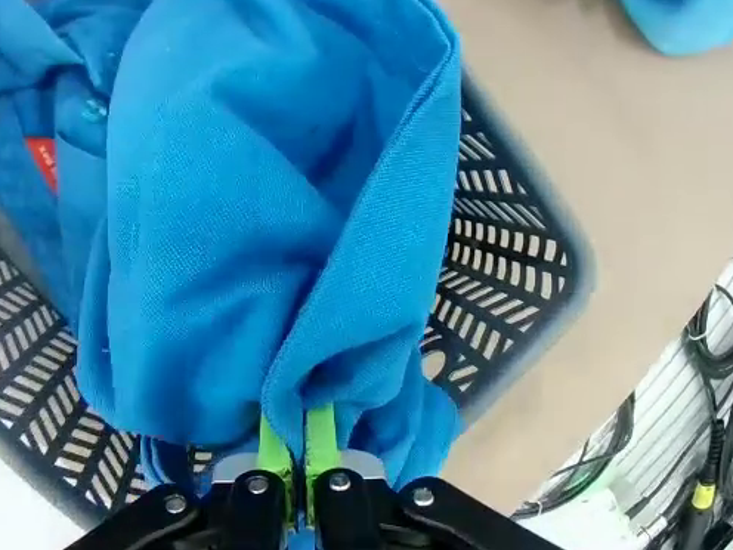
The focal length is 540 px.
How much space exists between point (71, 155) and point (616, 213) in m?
0.335

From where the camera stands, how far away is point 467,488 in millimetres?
366

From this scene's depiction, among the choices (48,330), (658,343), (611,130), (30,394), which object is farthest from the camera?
(658,343)

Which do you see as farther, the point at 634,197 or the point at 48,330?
the point at 634,197

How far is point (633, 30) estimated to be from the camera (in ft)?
1.052

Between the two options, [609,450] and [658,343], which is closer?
[658,343]

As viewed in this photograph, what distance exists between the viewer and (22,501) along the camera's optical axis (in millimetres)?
545

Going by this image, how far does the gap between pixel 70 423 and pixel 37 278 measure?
3.83 inches

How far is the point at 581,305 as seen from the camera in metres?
0.201

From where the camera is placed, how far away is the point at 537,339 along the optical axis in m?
0.201

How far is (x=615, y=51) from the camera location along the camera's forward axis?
320 mm

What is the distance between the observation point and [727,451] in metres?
0.585

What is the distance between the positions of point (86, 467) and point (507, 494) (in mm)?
301

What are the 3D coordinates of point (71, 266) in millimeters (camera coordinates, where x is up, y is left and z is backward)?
(4, 147, -240)

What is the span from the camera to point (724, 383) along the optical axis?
59.2 cm

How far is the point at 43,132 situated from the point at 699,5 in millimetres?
380

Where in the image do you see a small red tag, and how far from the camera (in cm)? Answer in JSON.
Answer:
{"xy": [42, 163], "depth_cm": 23.3}

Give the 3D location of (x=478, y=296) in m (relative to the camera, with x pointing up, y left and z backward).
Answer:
(-0.010, -0.052, -0.248)
